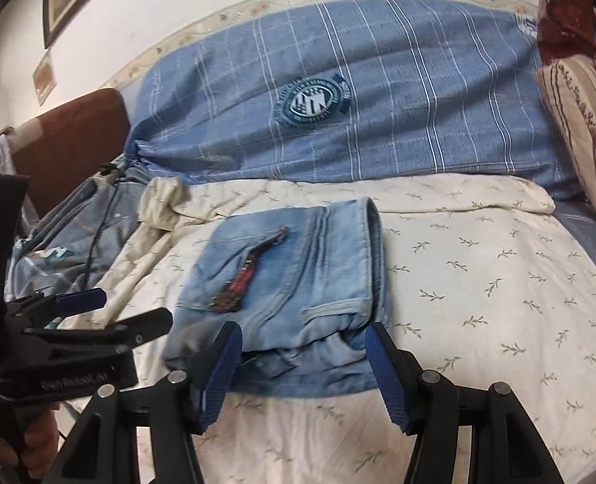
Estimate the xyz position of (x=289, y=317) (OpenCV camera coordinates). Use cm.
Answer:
(-0.7, 5.9, 19.6)

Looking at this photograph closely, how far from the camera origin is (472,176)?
366 millimetres

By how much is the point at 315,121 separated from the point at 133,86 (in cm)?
91.0

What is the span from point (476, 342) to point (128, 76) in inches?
51.98

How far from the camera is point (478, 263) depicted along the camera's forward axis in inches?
9.50

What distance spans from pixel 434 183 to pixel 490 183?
10.1cm

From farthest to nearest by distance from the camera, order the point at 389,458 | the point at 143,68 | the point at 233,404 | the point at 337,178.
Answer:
the point at 143,68 > the point at 337,178 > the point at 233,404 > the point at 389,458

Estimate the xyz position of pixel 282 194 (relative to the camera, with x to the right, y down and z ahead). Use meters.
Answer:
(-0.028, -0.089, 0.480)

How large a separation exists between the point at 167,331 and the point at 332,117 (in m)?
0.45

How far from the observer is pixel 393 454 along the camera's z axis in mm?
133

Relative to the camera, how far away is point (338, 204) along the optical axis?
10.68 inches

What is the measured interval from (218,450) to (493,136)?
0.61 metres

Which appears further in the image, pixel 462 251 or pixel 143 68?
pixel 143 68

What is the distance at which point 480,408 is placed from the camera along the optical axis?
0.185 feet

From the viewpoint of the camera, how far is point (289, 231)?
274 millimetres

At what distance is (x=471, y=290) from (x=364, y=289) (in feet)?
0.45

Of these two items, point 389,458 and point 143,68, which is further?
point 143,68

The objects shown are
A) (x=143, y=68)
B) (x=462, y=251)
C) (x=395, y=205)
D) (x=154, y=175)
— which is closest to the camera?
(x=462, y=251)

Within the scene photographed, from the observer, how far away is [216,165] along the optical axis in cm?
53.5

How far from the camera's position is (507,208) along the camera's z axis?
0.29m

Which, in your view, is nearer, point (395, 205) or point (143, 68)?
point (395, 205)

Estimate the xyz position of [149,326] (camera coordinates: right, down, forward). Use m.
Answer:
(-0.089, 0.049, 0.129)

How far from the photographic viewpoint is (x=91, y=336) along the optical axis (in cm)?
9.0
